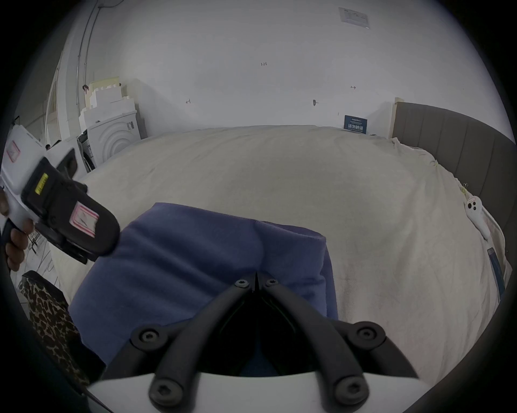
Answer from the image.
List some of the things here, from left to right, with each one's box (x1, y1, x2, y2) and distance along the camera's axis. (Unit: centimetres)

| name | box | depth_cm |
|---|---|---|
| blue folded cloth | [69, 203, 337, 364] | 11.2 |
| dark blue box | [344, 115, 367, 134] | 83.2 |

